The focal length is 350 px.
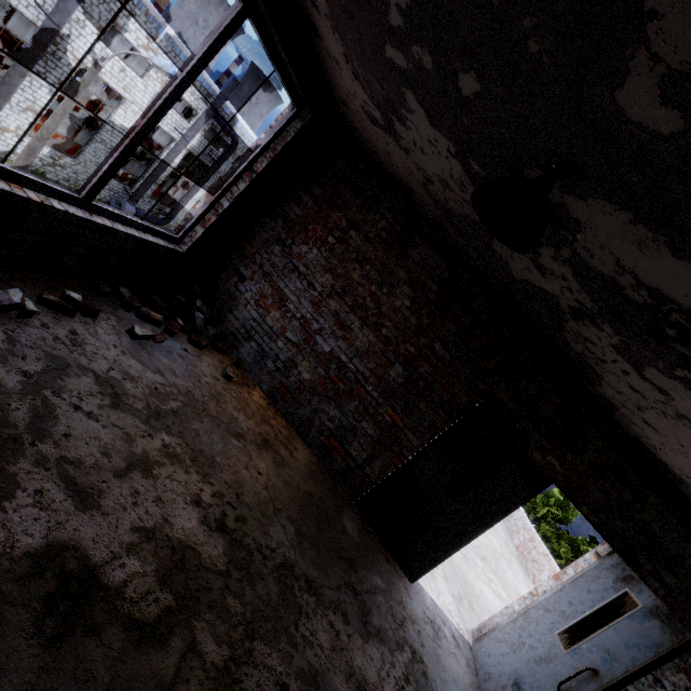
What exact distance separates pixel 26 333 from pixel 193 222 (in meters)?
2.16

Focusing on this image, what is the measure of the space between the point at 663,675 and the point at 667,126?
612 cm

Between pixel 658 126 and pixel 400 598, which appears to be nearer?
pixel 658 126

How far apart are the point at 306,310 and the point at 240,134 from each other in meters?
31.4

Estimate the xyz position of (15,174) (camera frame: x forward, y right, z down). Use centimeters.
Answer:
(246, -235, -122)

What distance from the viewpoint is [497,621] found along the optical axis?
459cm

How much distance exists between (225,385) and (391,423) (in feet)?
7.15

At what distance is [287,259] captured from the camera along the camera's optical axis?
15.6 ft

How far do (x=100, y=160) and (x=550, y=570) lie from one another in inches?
1251

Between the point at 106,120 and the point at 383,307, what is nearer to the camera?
the point at 383,307

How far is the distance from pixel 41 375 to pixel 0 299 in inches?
23.9

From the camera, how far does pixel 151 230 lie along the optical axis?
12.4 feet

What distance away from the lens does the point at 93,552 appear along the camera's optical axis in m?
1.93

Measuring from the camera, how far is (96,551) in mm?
1941

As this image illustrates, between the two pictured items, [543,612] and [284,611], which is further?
[543,612]

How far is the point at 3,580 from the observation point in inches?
62.0

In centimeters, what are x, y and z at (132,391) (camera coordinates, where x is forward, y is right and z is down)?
(299, -184, 40)

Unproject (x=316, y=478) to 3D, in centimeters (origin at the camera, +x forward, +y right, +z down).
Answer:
(439, -36, 170)

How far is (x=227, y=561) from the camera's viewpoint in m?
2.54

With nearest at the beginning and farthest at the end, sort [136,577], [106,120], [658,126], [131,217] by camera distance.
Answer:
[658,126], [136,577], [131,217], [106,120]

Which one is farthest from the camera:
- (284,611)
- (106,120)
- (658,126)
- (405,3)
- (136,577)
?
(106,120)

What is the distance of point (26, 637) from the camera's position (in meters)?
1.51

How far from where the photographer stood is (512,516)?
1253cm
